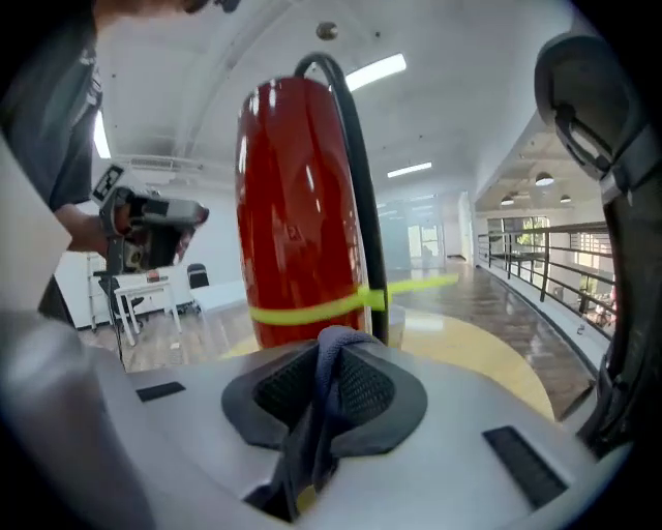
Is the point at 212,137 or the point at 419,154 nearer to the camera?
the point at 212,137

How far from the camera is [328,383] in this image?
0.09m

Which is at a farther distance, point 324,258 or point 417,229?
point 417,229

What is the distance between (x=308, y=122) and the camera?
0.334 ft

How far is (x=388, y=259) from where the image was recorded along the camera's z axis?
509.0 centimetres

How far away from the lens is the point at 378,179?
16.096ft

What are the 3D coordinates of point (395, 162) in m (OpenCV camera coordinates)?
(2.156, -3.222, 4.210)

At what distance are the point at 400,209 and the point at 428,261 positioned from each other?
1906 millimetres

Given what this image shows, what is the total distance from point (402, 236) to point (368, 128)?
329.2cm

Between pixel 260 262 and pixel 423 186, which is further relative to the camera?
pixel 423 186

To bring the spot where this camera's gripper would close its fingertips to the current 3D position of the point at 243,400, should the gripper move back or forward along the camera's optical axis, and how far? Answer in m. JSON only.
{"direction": "back", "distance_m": 0.066}

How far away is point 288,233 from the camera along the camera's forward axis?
4.27 inches

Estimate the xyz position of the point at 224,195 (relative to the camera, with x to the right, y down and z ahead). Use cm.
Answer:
(-280.5, -187.6, 362.6)

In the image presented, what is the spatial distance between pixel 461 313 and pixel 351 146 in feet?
7.91

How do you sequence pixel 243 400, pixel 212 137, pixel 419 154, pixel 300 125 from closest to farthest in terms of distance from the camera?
pixel 243 400, pixel 300 125, pixel 212 137, pixel 419 154

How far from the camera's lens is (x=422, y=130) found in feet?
9.28

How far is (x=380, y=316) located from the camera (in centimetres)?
12.5

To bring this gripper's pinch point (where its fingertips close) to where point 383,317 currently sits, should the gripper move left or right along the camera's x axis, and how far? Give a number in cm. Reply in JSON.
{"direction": "right", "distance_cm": 5.4}

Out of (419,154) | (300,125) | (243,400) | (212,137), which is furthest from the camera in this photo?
(419,154)

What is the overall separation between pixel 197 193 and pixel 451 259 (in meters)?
7.49

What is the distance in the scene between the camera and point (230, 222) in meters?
3.79

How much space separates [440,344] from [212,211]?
4.74 meters

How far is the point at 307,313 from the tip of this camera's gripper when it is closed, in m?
0.02

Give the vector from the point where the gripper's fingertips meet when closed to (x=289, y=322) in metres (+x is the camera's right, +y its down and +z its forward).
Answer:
(-0.023, -0.008, 0.007)

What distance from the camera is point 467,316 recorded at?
149.9 cm

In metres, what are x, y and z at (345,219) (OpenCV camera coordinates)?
(0.014, -0.033, 0.115)

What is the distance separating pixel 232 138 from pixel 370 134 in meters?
3.29
